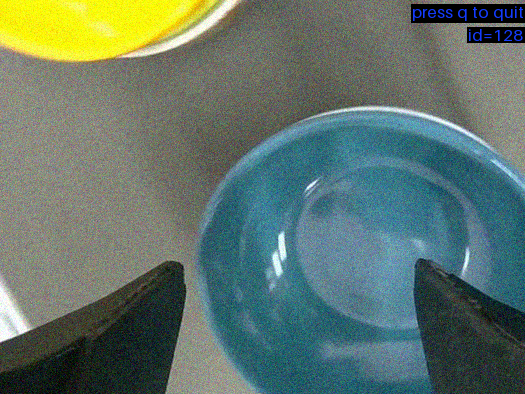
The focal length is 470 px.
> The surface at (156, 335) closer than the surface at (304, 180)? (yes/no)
Yes
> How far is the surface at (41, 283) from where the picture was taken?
27 cm
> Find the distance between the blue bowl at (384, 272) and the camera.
18 cm
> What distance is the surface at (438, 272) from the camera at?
13 cm
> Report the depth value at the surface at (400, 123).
13 cm
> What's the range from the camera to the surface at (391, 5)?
19 cm
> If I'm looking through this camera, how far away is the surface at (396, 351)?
18 cm
